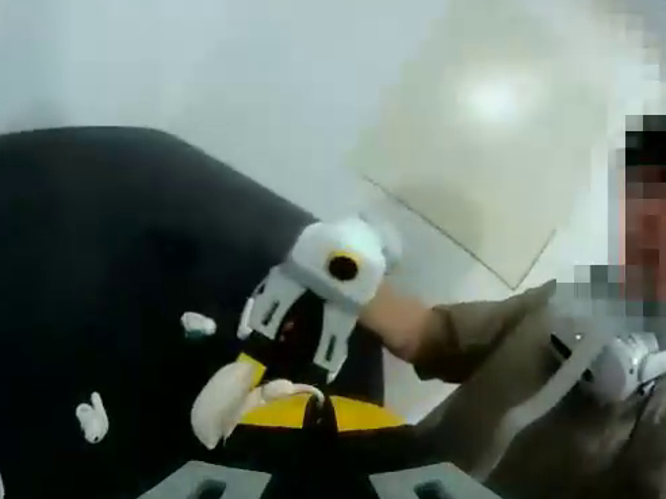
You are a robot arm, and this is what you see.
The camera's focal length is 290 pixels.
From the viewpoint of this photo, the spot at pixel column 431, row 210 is 65.8 cm away.
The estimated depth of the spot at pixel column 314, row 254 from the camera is 21.3 cm.
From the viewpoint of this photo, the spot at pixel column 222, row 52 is 58.2 cm away.
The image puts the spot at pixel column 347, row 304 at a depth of 23.7 cm.
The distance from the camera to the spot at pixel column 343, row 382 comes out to 24.9 cm.
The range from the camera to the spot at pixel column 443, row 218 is 65.9 cm.
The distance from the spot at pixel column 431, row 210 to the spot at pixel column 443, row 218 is 3.7 cm.
